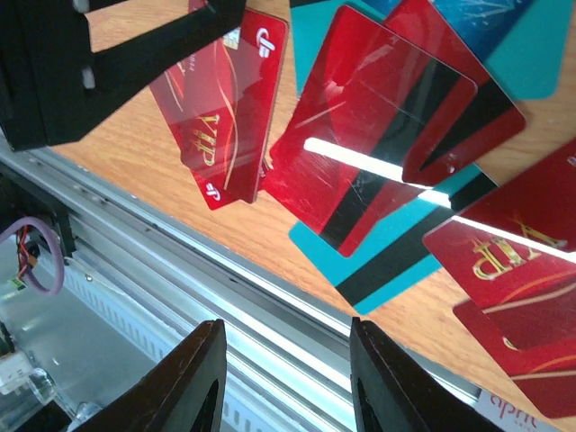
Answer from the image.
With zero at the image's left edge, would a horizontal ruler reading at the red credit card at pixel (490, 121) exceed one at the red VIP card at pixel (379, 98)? yes
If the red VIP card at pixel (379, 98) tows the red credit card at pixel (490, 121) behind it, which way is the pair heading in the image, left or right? left
